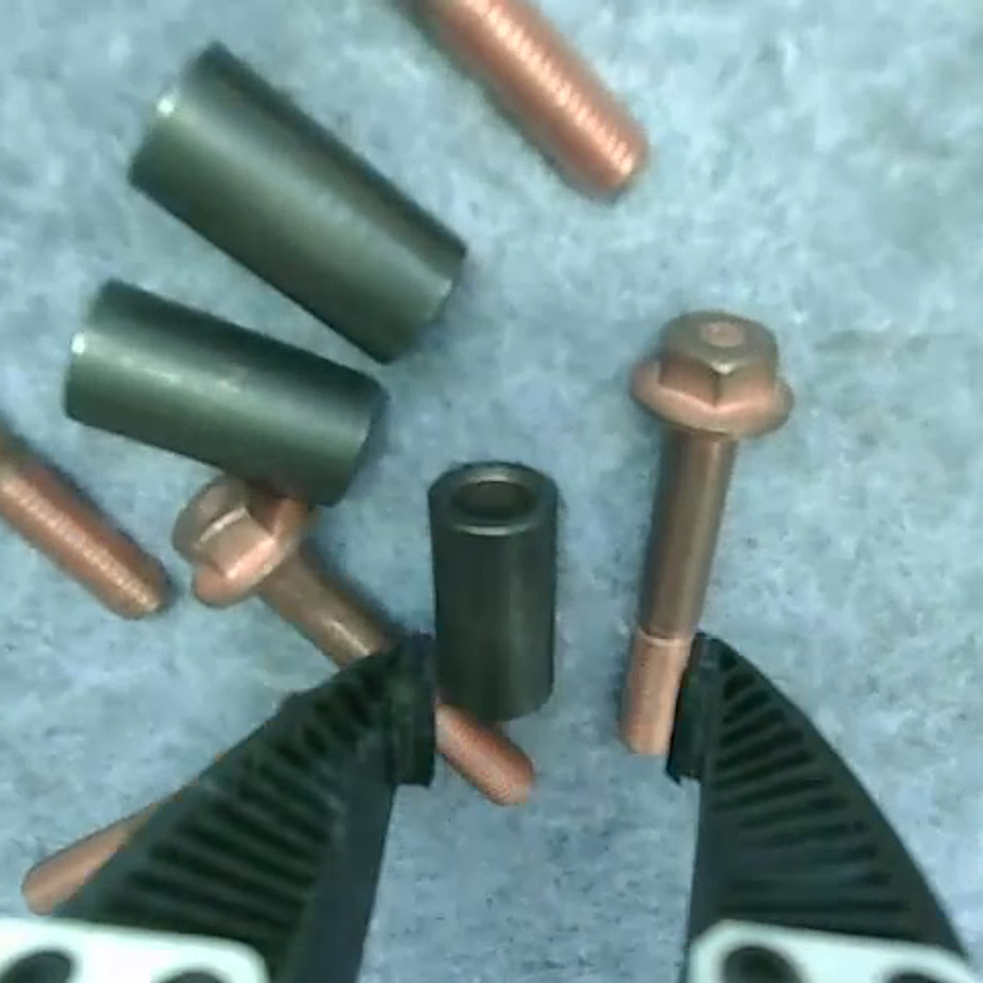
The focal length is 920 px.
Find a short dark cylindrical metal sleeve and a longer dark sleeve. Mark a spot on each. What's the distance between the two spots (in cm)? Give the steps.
Short dark cylindrical metal sleeve: at (494, 588), depth ≈ 12.3 cm
Longer dark sleeve: at (297, 201), depth ≈ 9.7 cm
Offset across the image ≈ 4.8 cm
Depth offset = 12.3 - 9.7 = 2.6 cm
Distance = sqrt(offset across the image^2 + depth offset^2) = sqrt(4.8^2 + 2.6^2) = 5.5 cm
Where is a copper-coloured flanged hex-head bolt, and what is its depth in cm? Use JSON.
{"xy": [693, 523], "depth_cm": 12.6}
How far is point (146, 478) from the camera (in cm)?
12.8
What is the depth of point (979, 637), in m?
0.152
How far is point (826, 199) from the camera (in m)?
0.114
